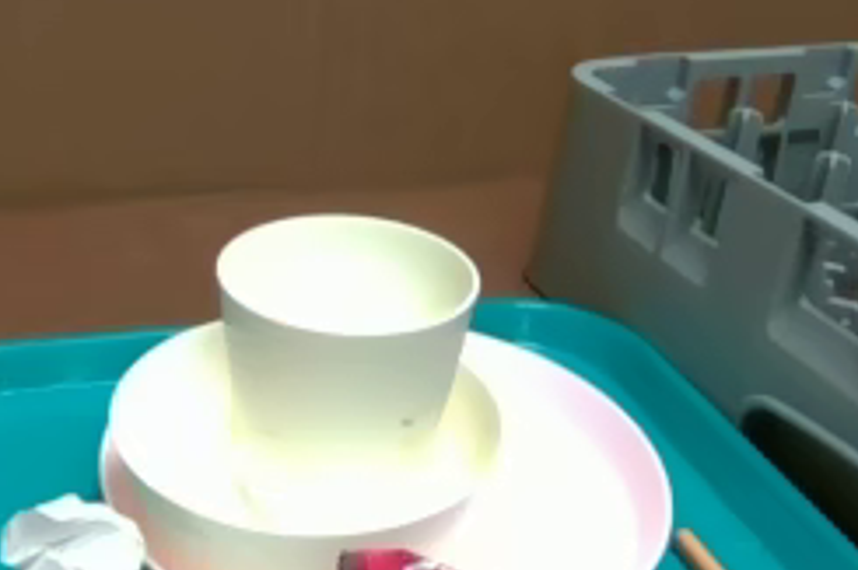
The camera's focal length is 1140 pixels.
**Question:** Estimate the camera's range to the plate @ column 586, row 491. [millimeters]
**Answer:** 386 millimeters

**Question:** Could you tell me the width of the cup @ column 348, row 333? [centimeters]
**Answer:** 6.7 centimeters

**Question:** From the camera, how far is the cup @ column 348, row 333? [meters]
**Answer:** 0.306 meters

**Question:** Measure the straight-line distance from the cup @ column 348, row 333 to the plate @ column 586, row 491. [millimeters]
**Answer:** 128 millimeters

